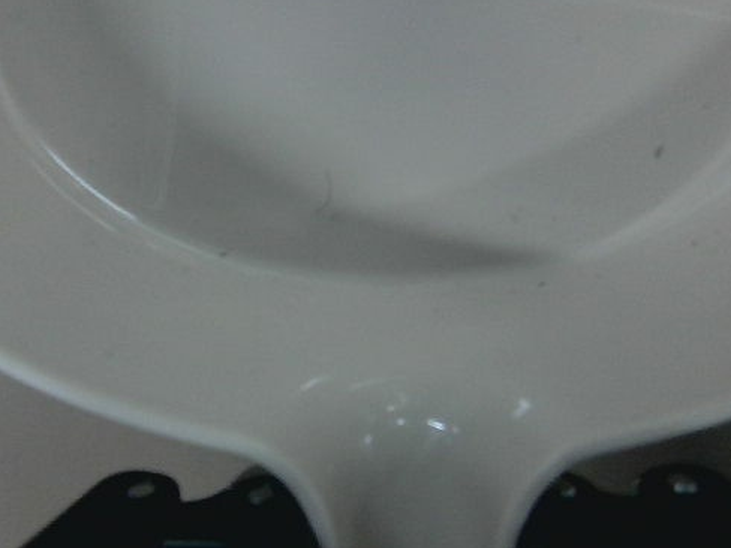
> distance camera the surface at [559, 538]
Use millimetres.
approx. 99 mm
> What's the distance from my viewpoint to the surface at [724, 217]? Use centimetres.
approx. 15.6 cm
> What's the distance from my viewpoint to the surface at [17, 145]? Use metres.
approx. 0.152 m
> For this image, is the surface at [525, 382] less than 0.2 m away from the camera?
yes
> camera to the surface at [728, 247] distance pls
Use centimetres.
approx. 15.1 cm
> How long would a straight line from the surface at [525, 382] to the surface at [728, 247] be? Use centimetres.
approx. 5.6 cm
